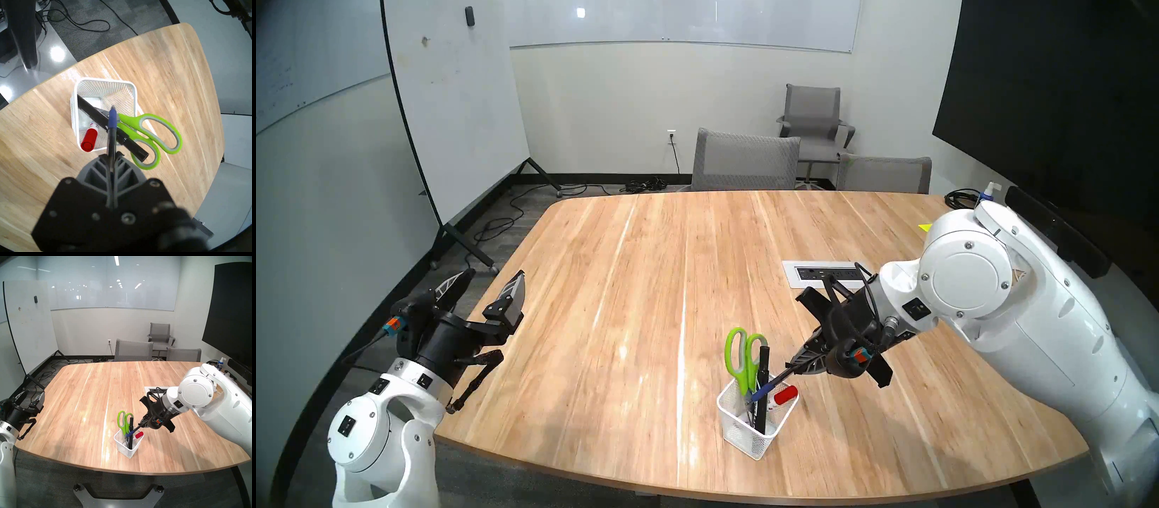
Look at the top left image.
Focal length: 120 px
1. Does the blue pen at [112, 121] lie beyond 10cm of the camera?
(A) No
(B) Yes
(B)
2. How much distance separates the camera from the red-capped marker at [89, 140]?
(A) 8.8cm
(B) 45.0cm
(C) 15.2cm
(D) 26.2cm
(C)
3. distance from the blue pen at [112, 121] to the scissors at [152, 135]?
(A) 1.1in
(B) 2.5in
(B)
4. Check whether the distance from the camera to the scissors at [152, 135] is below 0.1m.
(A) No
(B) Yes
(A)
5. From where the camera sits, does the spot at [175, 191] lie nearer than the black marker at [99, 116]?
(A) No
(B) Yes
(A)
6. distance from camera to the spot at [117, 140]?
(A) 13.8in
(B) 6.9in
(B)
